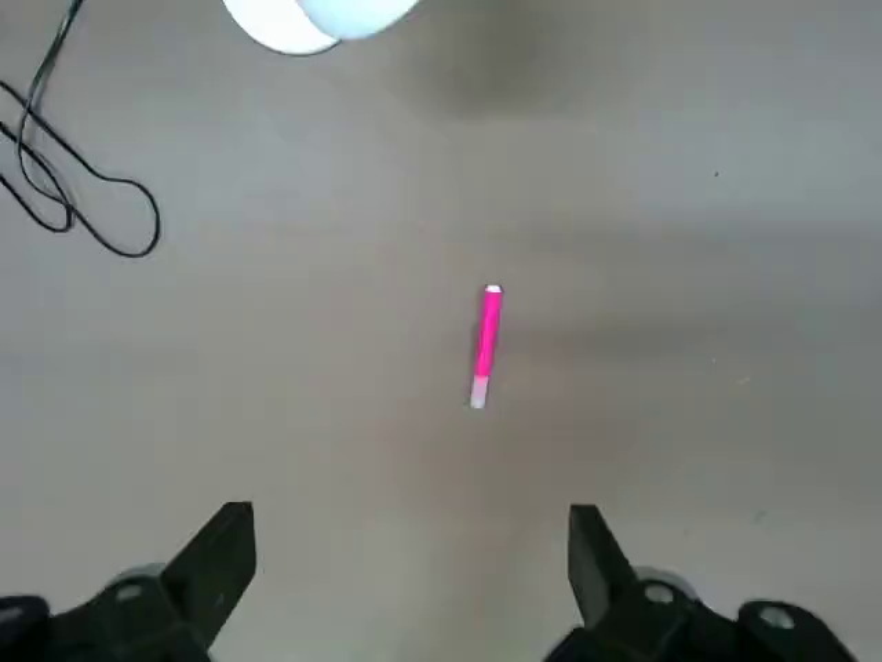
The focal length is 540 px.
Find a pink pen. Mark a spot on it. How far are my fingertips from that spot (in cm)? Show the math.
Where the fingertips would meet: at (415, 512), depth: about 15.6 cm
Pink pen: at (487, 345), depth: about 56.5 cm
Forward = object depth - fingertip depth = 56.5 - 15.6 = 40.9 cm
Right of the fingertips: about 5.4 cm
Down from the fingertips: about -4.3 cm
Total distance = sqrt(forward^2 + right^2 + down^2) = sqrt(40.9^2 + 5.4^2 + (-4.3)^2) = 41.5 cm
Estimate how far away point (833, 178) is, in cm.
53.1
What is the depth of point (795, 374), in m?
0.58
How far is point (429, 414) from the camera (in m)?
0.59
